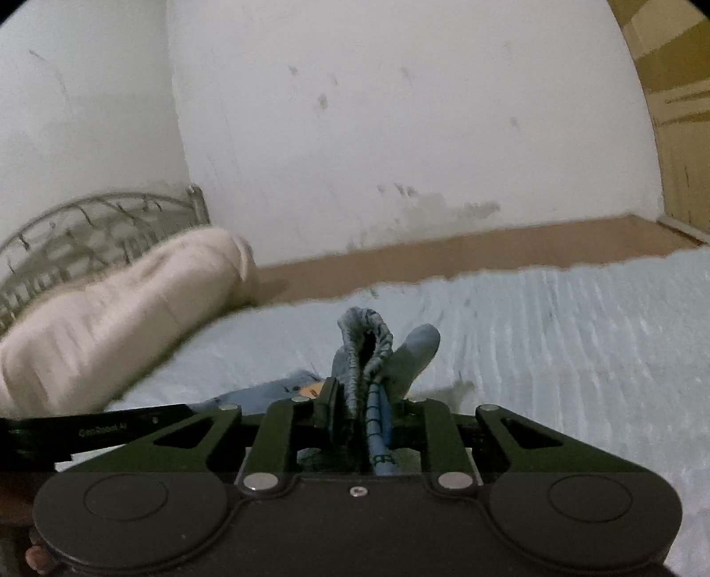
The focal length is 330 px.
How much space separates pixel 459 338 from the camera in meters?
0.38

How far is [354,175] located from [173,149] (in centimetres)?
113.4

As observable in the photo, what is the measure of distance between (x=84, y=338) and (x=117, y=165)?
1.31 metres

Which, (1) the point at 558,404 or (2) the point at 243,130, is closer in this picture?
(1) the point at 558,404

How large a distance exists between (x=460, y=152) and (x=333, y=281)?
0.71 meters

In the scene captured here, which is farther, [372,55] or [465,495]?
[372,55]

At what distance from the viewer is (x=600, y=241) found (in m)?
0.74

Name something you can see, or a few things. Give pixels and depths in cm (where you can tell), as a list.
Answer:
- pants (364, 337)
- metal headboard (89, 227): 111.9 cm

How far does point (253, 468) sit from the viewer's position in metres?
0.06

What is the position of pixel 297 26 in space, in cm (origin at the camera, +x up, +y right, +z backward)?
(130.8, -29.0, -113.2)

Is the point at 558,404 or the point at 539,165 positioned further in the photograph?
the point at 539,165

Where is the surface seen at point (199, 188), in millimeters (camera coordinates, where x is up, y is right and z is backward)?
(664, -914, -1668)

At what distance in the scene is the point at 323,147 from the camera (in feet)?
4.43

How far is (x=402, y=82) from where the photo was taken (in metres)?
1.11

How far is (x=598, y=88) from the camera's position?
0.80m

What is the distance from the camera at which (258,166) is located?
150.6 cm

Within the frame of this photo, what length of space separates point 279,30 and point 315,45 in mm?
248

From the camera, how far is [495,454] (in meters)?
0.07
